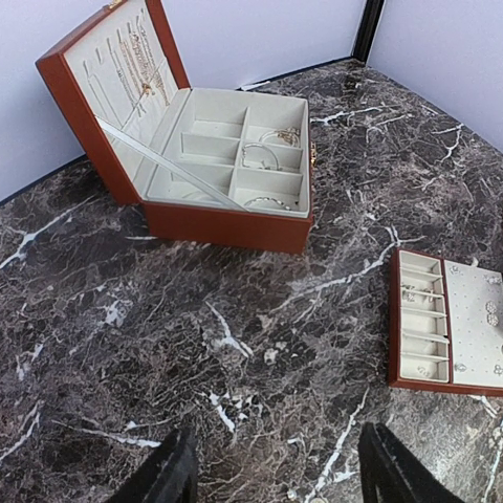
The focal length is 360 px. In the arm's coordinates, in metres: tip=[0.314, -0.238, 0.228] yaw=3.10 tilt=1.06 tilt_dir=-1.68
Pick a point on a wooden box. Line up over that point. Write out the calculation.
Wooden box: at (215, 165)
Spot straight below the gripper: (245, 470)
Error right in the picture ≈ -0.048 m
Error up in the picture ≈ 0.315 m
Picture right, in the arm's axes = (cos(yaw), sin(yaw)) = (cos(3.10), sin(3.10)) = (-0.999, 0.042)
Picture up, in the arm's axes = (-sin(yaw), cos(yaw)) = (-0.042, -0.999)
Move = error right * picture right + error up * picture up = -0.048 * (-0.999, 0.042) + 0.315 * (-0.042, -0.999) = (0.035, -0.317) m
Target = tip + move = (0.314, -0.238) + (0.035, -0.317) = (0.349, -0.555) m
Length of the move = sqrt(0.035^2 + (-0.317)^2) = 0.319 m
Lined up to begin with (within 0.02 m)? 0.319 >= 0.02, so no
